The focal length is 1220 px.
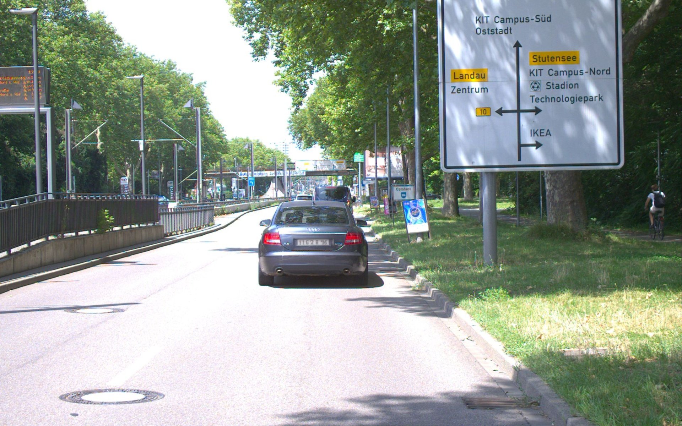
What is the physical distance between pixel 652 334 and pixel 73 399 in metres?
5.30

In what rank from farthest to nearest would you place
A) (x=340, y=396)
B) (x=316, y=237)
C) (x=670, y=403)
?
(x=316, y=237), (x=340, y=396), (x=670, y=403)

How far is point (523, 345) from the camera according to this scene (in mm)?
11051

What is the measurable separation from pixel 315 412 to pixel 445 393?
145cm

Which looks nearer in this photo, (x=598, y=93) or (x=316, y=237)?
(x=316, y=237)

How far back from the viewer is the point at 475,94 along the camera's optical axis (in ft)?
71.8

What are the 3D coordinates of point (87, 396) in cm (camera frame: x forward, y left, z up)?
(951, 196, -146)

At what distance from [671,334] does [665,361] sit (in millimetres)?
1718

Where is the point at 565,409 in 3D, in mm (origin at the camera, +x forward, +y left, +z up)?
(8291, -1545, -1359)

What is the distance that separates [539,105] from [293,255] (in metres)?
5.73

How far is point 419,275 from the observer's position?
22.6 m

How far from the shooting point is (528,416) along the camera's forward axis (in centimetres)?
861

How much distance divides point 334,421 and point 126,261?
64.3ft

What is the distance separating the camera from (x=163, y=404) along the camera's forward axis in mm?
9044

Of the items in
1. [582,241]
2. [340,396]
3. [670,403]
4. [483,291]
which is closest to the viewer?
[670,403]

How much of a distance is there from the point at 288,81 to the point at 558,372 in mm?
64656

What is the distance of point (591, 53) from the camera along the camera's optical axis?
855 inches

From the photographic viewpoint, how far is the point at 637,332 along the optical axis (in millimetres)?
11437

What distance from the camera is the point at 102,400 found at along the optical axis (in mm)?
9244

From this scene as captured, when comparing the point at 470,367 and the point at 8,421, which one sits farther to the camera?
the point at 470,367

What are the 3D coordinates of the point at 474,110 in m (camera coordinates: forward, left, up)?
(21.90, -2.44, 1.75)

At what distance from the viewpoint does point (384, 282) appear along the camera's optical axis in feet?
71.8
